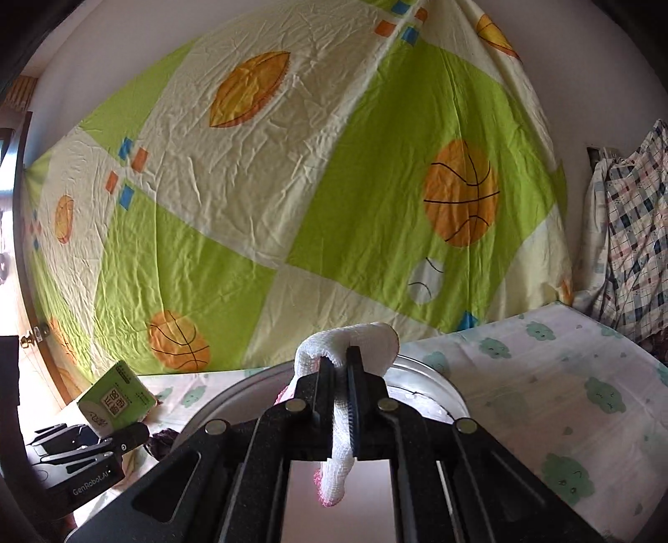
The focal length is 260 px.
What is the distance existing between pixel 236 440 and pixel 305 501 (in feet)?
0.558

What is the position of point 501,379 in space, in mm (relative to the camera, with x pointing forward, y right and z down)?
(255, 203, 112)

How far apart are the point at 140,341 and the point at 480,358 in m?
0.623

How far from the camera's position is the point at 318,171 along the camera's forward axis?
0.325 meters

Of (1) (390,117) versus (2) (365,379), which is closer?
(2) (365,379)

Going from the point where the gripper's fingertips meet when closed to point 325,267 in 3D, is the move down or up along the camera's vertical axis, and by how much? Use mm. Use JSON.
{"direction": "up", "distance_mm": 68}

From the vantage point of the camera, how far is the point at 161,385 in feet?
1.421

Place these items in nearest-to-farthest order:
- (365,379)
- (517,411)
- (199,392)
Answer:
(365,379) < (517,411) < (199,392)

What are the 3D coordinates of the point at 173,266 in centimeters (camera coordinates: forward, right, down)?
(36.5, -27.2, -3.5)

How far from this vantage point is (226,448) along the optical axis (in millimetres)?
62

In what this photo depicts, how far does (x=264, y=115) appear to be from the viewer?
30.4cm

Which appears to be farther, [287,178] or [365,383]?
[287,178]

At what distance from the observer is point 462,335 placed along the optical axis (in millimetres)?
377

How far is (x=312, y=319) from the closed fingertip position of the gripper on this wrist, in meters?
0.293

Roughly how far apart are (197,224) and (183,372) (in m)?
0.320

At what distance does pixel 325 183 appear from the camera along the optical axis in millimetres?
335

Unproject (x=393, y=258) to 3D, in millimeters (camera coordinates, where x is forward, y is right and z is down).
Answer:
(381, 85, -44)

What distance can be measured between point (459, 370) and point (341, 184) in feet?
0.995

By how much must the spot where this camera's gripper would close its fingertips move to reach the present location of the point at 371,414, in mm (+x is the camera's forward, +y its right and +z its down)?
(-50, 11, 7)

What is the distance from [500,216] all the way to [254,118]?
40.6 centimetres

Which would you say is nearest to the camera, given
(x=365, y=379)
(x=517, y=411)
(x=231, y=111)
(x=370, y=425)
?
(x=370, y=425)

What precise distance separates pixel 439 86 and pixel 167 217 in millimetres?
490

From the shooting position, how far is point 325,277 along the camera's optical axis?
0.395 metres

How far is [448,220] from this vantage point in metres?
0.350

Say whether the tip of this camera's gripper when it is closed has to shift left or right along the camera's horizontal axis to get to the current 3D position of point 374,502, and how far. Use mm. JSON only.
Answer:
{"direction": "right", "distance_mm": 30}

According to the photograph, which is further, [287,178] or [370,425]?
[287,178]

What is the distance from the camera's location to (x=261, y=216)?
1.144ft
